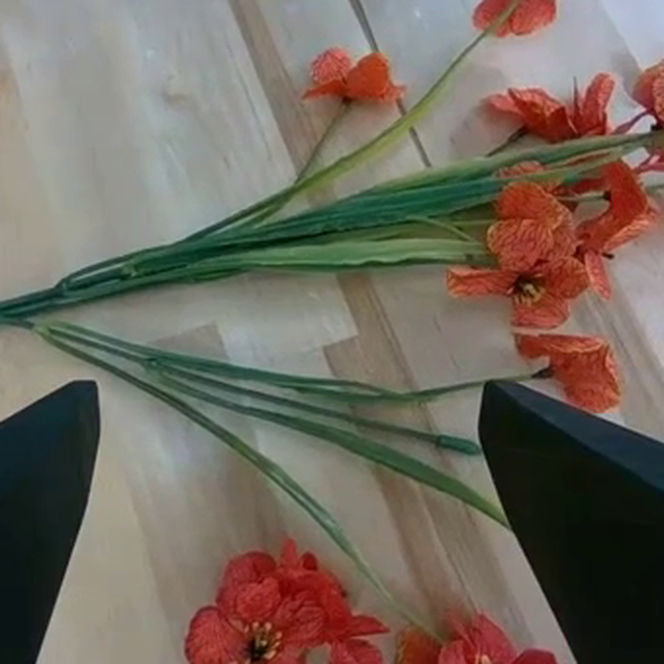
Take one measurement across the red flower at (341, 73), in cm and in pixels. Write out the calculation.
Actual size ≈ 2.8 cm
Opposite edges: (312, 71), (390, 78)
Size in pixels = √((390 - 312)² + (78 - 71)²) = 78 px
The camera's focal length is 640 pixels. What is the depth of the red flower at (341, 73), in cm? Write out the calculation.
Depth = focal length × actual size / size in pixels = 640 × 2.8 / 78 = 23.0 cm
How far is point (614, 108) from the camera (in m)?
0.226
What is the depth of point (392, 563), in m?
0.194
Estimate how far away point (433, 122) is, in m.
0.229
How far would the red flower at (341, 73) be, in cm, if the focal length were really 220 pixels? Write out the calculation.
Depth = focal length × actual size / size in pixels = 220 × 2.8 / 78 = 7.9 cm
